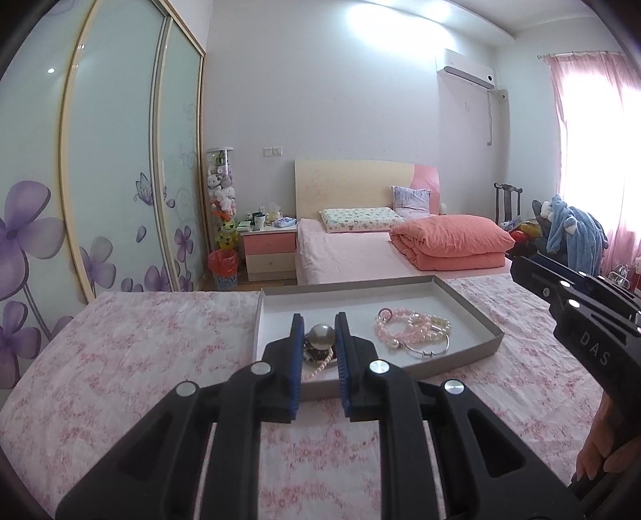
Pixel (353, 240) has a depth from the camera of 172 cm.
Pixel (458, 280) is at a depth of 49 cm.
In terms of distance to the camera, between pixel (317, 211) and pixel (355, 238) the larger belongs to pixel (317, 211).
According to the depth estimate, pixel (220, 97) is 177 cm from the camera.
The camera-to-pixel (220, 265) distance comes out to 188 cm.
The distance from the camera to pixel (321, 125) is 202 cm.
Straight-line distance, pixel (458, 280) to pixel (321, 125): 202 cm.
